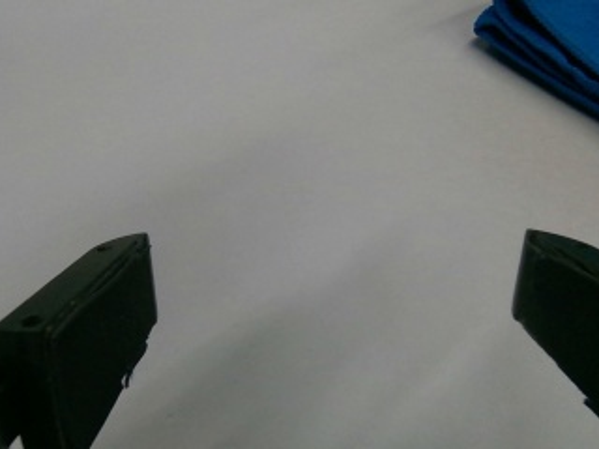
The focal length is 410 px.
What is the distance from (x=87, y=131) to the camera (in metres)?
0.186

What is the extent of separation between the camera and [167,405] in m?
0.124

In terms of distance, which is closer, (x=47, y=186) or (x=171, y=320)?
(x=171, y=320)

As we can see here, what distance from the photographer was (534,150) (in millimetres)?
196

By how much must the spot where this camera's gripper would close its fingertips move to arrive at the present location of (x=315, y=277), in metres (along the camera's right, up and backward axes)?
(-0.002, -0.012, -0.038)

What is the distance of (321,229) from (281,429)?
7.4cm

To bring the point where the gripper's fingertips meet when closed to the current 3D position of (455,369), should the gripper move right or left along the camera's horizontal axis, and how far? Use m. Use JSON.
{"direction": "right", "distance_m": 0.044}

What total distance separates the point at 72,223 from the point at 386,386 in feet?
0.432

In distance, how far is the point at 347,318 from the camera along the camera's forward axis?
143 millimetres

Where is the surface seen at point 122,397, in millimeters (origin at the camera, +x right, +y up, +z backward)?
(-55, -54, -124)

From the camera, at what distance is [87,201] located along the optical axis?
0.539 feet

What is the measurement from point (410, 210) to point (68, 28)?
8.50 inches

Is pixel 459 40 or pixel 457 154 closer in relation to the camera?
pixel 457 154

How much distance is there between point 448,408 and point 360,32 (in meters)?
0.208

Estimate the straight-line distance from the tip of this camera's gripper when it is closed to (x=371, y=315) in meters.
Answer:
0.044

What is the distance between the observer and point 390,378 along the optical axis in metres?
0.133

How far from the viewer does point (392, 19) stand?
0.253 metres

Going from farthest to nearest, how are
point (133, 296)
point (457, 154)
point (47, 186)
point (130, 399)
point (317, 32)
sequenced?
point (317, 32) → point (457, 154) → point (47, 186) → point (130, 399) → point (133, 296)

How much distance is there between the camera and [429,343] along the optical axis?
140 millimetres

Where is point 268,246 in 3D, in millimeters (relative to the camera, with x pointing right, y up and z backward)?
(-12, -8, -158)

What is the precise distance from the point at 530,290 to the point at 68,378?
0.087 metres

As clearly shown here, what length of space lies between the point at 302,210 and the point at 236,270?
3.8 centimetres

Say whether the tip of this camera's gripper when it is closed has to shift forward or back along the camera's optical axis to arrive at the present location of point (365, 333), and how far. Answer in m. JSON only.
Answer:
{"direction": "forward", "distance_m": 0.027}

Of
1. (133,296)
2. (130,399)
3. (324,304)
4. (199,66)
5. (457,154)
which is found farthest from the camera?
(199,66)

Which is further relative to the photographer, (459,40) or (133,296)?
(459,40)

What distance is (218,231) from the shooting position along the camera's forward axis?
16.0 centimetres

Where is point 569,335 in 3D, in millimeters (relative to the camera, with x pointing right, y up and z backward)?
(50, -21, -76)
